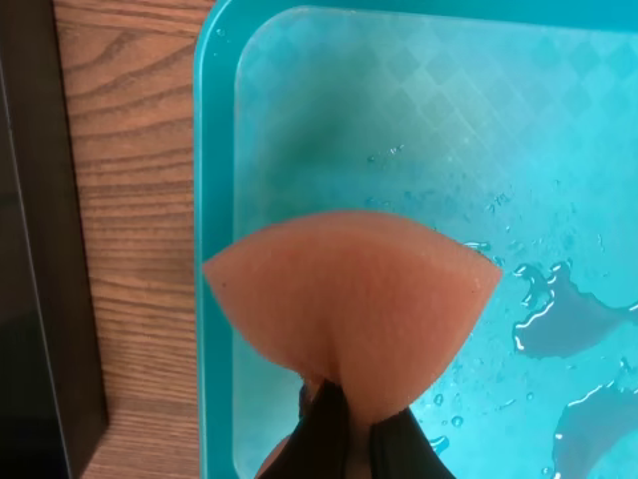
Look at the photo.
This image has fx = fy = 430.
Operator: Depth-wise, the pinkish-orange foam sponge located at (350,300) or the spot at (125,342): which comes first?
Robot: The pinkish-orange foam sponge located at (350,300) sits closer.
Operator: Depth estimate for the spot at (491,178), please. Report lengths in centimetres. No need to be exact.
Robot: That's 20cm.
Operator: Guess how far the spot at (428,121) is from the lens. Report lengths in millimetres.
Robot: I'd estimate 198mm.
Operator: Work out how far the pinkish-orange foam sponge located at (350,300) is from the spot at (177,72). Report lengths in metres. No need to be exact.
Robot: Approximately 0.17m.
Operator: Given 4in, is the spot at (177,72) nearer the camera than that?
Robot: nope
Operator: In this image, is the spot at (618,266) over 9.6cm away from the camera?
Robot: yep
